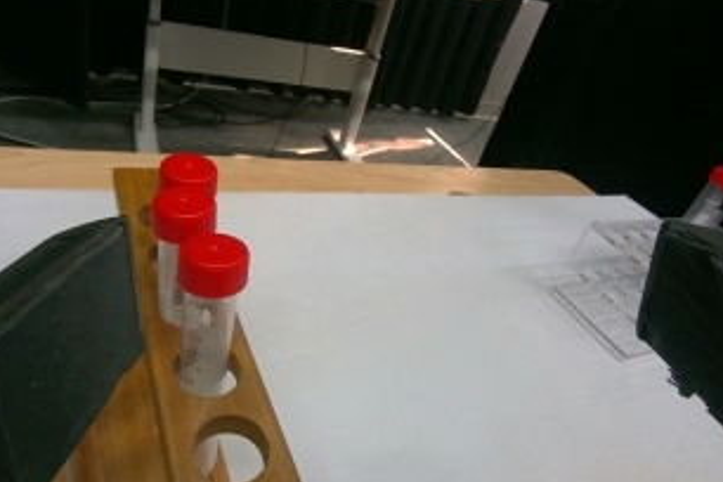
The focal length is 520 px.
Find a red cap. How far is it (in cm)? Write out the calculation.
Pixel: (213, 268)
Opposite edges: (178, 265), (246, 265)
Size in pixels = 246 - 178 = 68 px
Physical size ≈ 2.0 cm
Distance from the camera = focal length * physical size / size in pixels = 520 * 2.0 / 68 = 15.3 cm
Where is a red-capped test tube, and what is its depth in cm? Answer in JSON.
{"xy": [183, 204], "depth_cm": 16.7}
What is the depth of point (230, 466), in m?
0.23
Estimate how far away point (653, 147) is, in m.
1.24
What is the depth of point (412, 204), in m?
0.49
